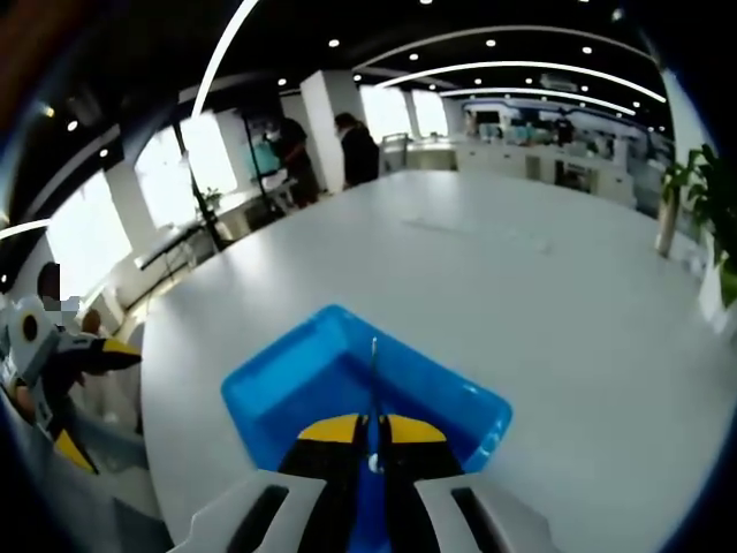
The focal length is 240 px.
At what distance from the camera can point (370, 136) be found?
5.234ft

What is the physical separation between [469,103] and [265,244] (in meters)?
6.09

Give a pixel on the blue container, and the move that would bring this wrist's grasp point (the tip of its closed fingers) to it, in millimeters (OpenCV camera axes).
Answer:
(278, 386), offset (-86, 18, 69)

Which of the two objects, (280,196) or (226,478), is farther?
(280,196)

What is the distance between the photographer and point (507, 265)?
0.30 m

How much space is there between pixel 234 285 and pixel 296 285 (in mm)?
163

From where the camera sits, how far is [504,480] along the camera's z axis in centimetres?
11.0

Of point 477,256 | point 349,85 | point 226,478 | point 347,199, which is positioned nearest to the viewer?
point 226,478

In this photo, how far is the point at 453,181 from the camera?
0.76 metres

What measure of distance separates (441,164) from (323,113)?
2026 millimetres

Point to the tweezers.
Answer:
(374,373)

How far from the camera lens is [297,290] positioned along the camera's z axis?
0.36 meters

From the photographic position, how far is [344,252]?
0.43 meters

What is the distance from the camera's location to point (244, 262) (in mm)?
514

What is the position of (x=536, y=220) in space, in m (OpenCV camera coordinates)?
(0.342, -0.156, 0.407)

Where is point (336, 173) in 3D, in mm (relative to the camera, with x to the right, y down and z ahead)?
(-562, -1984, 3595)

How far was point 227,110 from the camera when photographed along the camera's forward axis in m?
2.60

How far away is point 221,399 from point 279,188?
214.9cm

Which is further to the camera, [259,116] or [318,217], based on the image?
[259,116]
